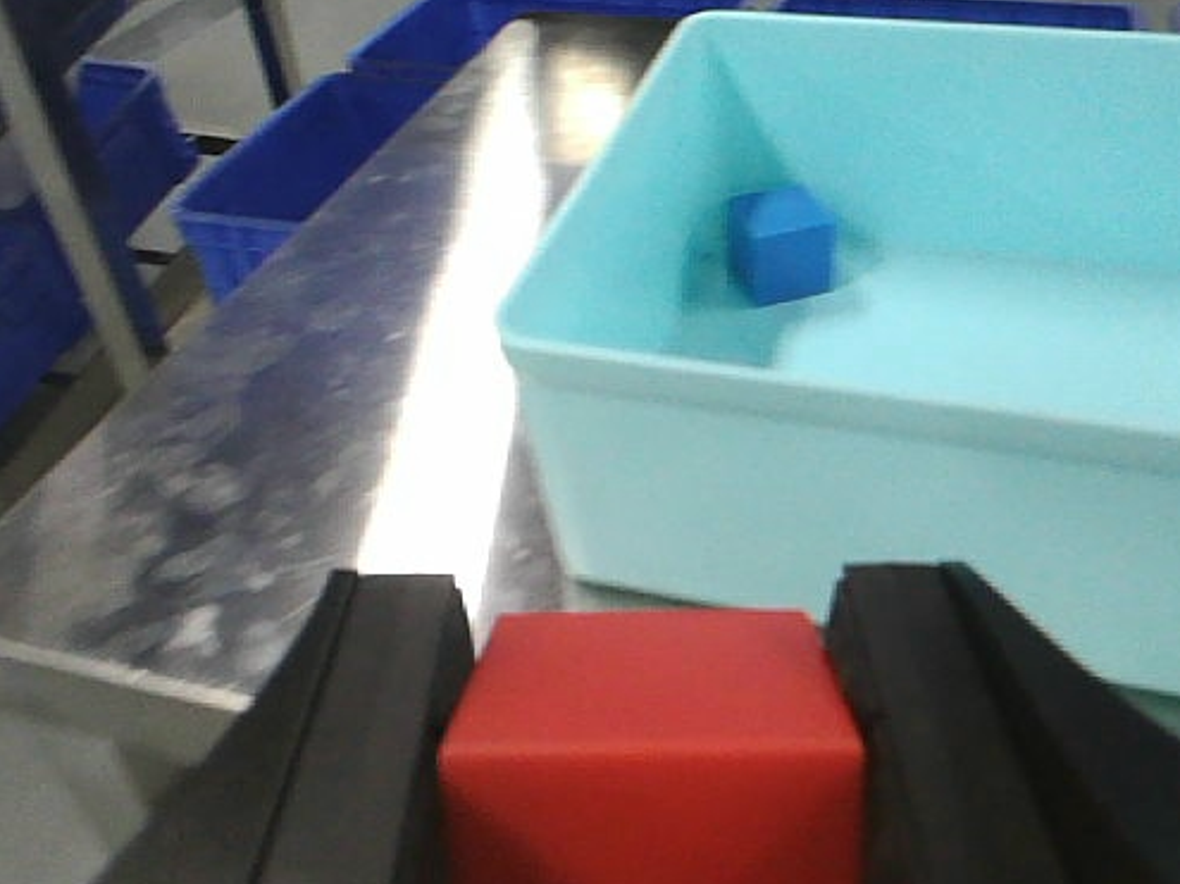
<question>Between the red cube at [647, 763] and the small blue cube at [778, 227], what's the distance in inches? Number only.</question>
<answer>15.3</answer>
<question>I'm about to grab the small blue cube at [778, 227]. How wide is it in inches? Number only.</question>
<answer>1.6</answer>
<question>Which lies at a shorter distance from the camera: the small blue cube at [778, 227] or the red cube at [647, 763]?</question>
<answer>red cube</answer>
